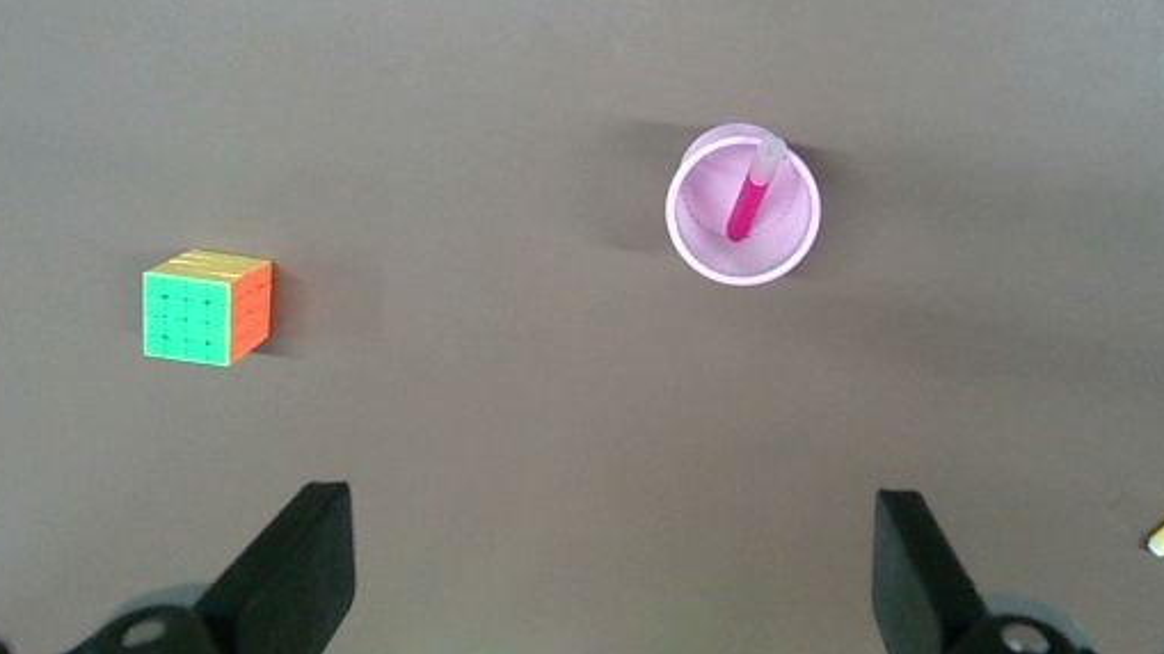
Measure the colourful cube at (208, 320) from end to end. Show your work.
True size: about 7.9 cm
Endpoints: (208, 252), (208, 364)
Size in the image = 364 - 252 = 112 px
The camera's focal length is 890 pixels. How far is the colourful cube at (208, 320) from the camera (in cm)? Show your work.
Depth = focal length * true size / size in the image = 890 * 7.9 / 112 = 62.8 cm
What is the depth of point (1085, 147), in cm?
59.5
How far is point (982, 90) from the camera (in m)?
0.59
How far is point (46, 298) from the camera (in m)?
0.65
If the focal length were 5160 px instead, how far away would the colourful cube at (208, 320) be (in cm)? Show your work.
Depth = focal length * true size / size in the image = 5160 * 7.9 / 112 = 364.0 cm
